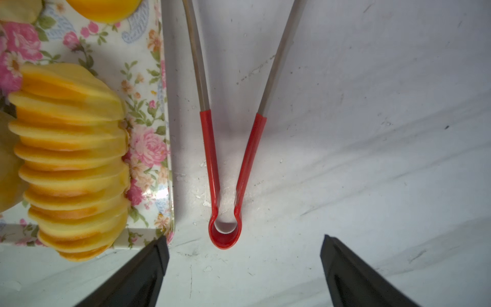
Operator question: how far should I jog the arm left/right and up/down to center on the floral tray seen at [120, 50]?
3.9in left / 3.7in up

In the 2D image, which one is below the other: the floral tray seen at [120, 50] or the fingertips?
the fingertips

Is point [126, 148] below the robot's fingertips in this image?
no

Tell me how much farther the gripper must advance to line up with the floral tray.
3.6in

